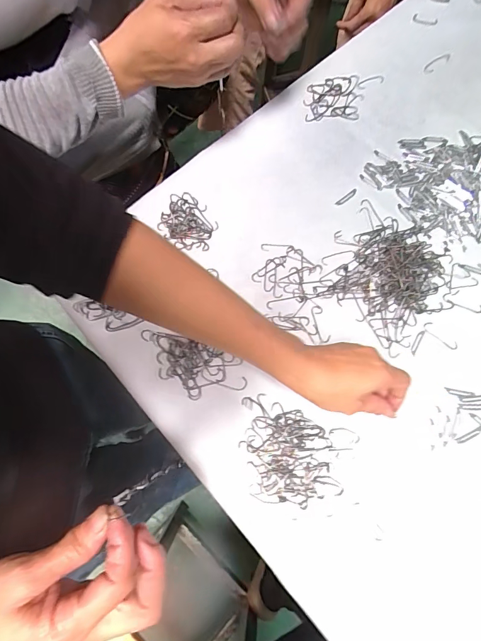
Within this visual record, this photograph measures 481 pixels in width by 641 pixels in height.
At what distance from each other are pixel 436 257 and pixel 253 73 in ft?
2.509

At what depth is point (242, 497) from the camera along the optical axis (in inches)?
14.94

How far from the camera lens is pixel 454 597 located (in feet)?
1.180

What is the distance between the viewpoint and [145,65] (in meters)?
0.351

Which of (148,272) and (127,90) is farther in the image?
(127,90)

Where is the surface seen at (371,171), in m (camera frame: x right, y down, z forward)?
(0.167, -0.190, 0.473)

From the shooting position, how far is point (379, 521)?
37.5 centimetres

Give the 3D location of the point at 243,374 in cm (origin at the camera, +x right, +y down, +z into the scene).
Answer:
(0.4, 6.0, 41.2)

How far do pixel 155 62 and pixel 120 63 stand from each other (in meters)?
0.036

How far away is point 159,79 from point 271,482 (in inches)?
16.67

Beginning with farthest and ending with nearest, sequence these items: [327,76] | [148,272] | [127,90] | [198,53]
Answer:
1. [327,76]
2. [127,90]
3. [198,53]
4. [148,272]

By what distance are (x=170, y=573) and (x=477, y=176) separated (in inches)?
46.13

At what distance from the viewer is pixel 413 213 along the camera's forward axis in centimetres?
45.8

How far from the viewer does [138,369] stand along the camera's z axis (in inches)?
16.23

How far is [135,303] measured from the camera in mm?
283

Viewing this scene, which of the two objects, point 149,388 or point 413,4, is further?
point 413,4

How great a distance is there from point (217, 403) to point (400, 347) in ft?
0.706

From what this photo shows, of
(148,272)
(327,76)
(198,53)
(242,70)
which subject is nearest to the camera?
(148,272)

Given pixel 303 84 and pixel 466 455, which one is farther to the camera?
pixel 303 84

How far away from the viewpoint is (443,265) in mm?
441

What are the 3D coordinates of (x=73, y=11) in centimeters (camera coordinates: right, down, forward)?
(-17.9, -33.1, 39.6)

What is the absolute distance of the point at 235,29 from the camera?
338mm

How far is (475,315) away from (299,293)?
204 mm
